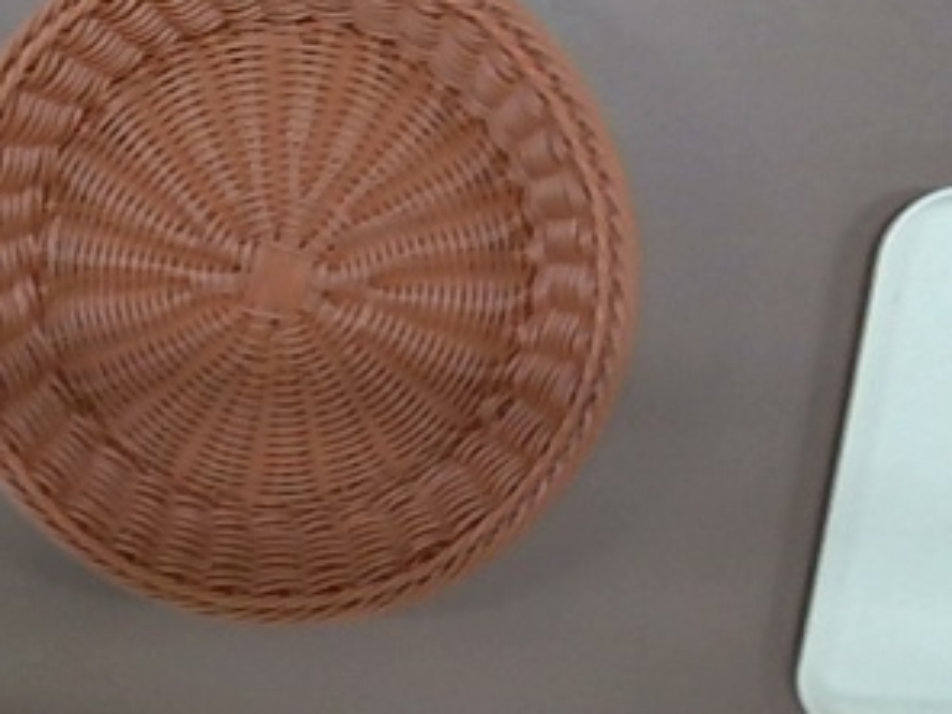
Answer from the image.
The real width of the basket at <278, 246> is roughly 28.9 centimetres.
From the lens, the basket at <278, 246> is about 55.1 centimetres away.
